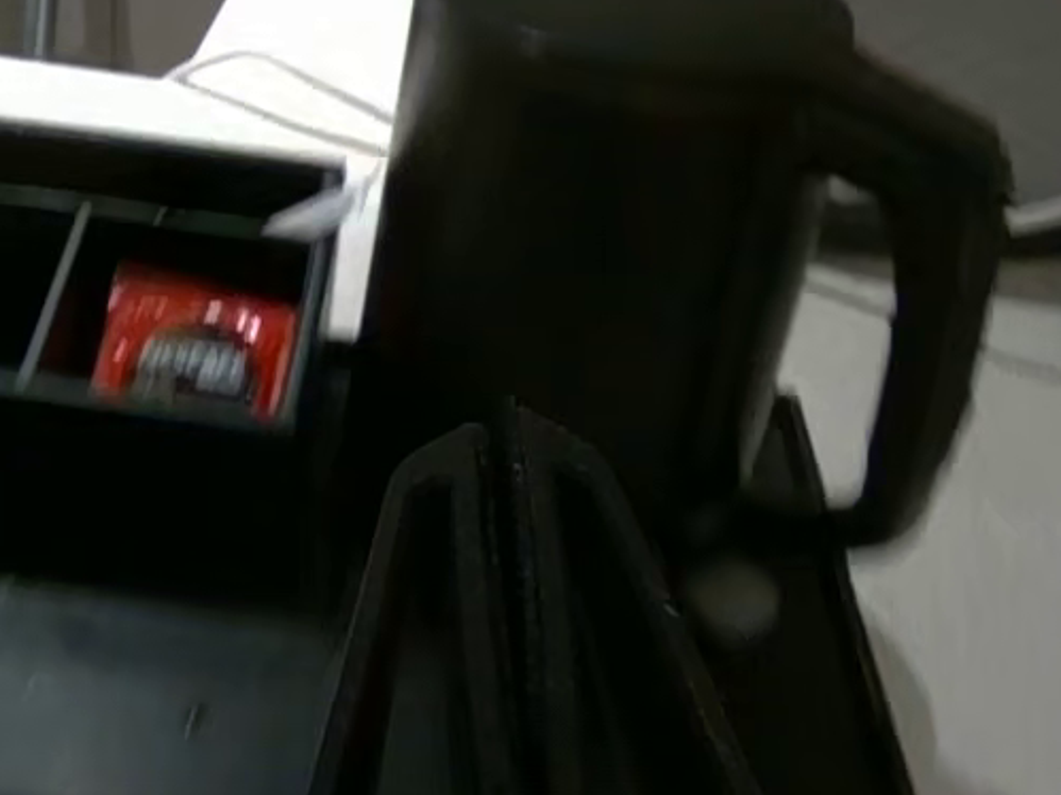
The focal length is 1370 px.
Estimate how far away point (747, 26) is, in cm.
33.2
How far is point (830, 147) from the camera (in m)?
0.319
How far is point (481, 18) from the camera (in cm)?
32.5
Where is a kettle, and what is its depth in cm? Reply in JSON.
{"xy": [641, 86], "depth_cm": 31.1}
